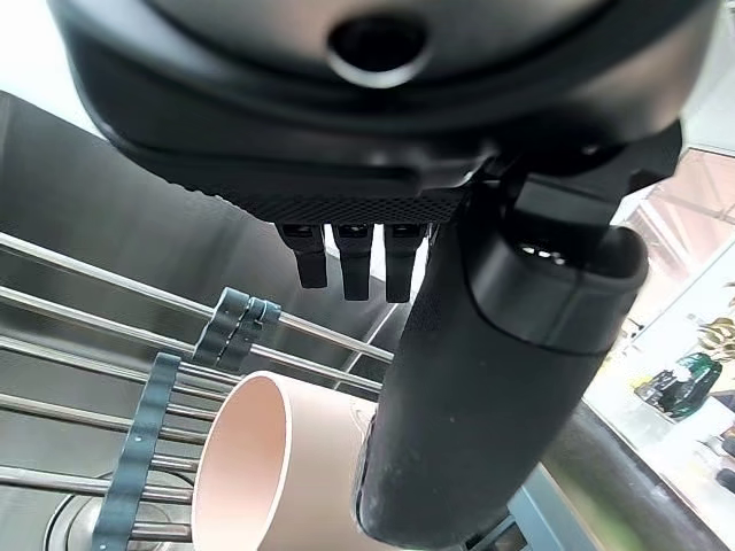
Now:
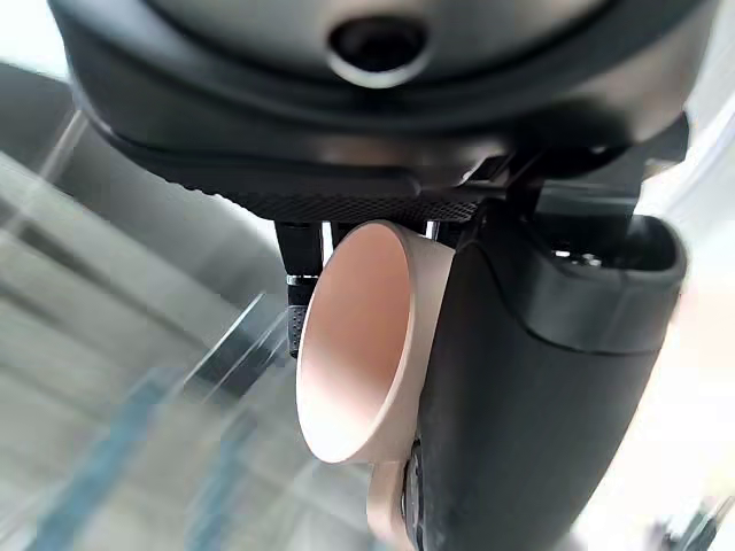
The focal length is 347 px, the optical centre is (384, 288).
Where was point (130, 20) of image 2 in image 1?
on the gripper
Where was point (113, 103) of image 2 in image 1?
on the gripper
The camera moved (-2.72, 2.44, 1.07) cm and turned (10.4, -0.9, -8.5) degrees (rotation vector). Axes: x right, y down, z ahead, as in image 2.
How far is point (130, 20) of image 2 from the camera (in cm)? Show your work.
Match in image 1: it moves with the camera, so can't triangulate
Depth ~ 3.8 cm
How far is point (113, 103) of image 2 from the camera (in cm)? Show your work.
Match in image 1: it moves with the camera, so can't triangulate
Depth ~ 4.9 cm
